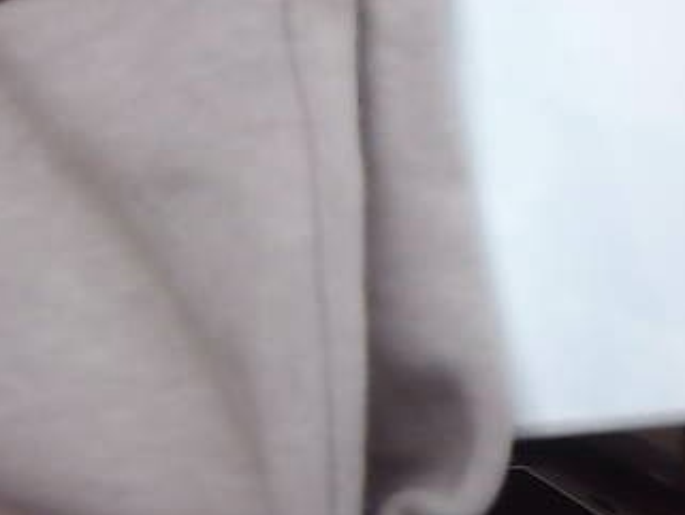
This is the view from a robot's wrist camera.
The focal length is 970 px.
### Please report the distance between the lens and the hem near 323,259. (Unit: cm) Roughly is fine.
9 cm

### So how far away from us is point 636,7 in this picture? (Unit: cm) Roughly is fine.
10 cm

### camera to point 496,146 distance pls
(Unit: cm) Roughly is fine.
10 cm

